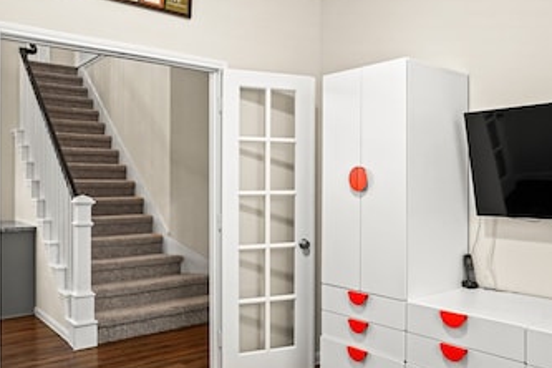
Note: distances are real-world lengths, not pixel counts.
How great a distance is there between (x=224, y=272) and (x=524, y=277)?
175cm

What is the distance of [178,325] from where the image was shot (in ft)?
16.0

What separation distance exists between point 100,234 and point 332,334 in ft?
10.8

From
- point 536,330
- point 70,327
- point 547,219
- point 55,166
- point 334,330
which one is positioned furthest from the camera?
point 55,166

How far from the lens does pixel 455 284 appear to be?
284cm

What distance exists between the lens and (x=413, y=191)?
8.68 ft

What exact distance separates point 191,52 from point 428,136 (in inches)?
60.3

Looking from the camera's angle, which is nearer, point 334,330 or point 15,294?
point 334,330

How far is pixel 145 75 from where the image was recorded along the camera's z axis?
619 cm

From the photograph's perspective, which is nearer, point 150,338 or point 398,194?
point 398,194

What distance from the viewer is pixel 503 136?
257 centimetres

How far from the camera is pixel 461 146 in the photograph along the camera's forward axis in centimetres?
289

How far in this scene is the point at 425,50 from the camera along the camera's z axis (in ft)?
10.5

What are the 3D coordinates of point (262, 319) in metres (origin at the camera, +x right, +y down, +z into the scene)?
(-0.08, 0.89, 3.52)

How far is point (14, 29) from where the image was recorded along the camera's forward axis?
8.87ft

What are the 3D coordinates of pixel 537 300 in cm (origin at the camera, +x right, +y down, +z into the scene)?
(128, 57, 253)

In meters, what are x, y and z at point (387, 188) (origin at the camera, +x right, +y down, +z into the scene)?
(0.57, 0.02, 2.72)

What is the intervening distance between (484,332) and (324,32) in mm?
2553

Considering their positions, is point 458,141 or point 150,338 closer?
point 458,141

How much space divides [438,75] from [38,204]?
13.9ft

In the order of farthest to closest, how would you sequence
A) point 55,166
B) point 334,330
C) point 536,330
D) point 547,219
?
point 55,166 → point 334,330 → point 547,219 → point 536,330

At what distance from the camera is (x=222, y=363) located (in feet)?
11.0

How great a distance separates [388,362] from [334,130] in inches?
51.1
